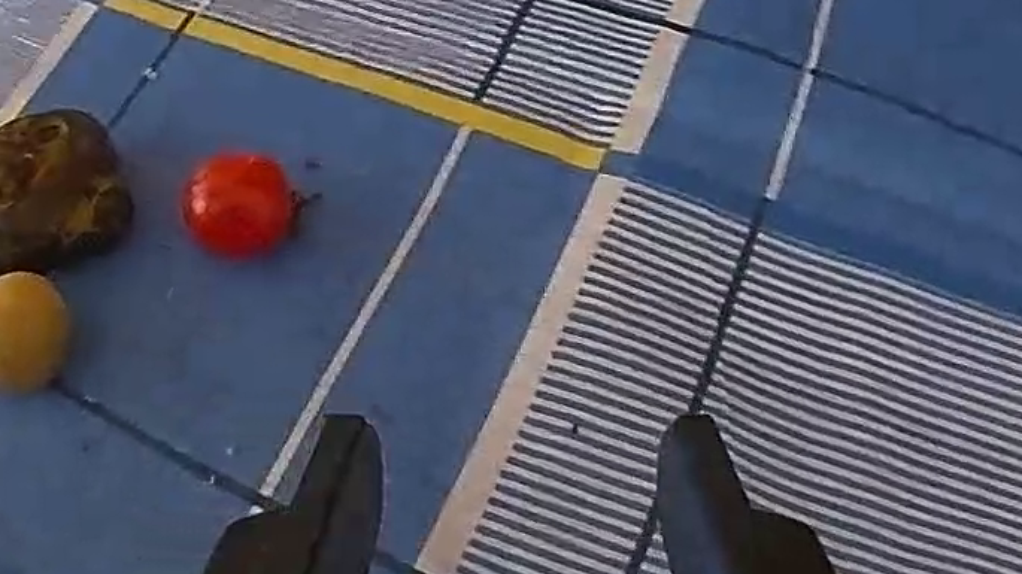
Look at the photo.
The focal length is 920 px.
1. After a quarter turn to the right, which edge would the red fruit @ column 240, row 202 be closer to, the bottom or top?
top
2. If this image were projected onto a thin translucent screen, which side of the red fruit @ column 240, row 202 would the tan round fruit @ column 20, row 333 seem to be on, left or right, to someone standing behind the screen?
right
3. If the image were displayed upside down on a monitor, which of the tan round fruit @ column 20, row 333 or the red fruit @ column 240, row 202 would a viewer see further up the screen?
the tan round fruit
